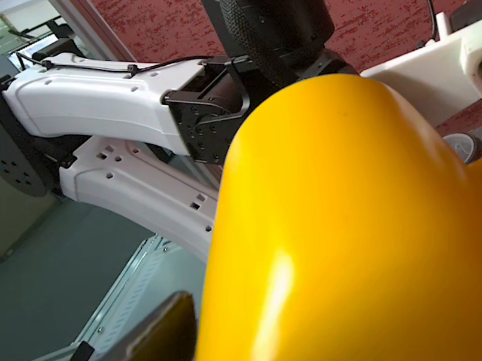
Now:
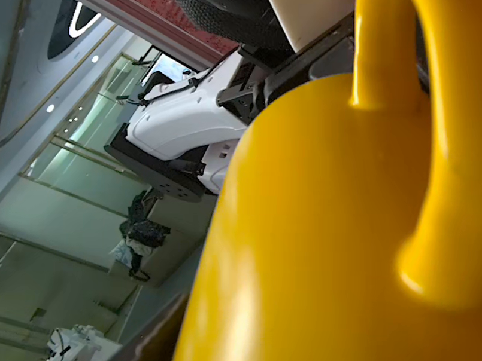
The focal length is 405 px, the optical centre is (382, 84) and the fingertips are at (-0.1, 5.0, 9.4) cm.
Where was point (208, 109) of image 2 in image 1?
[144, 101]
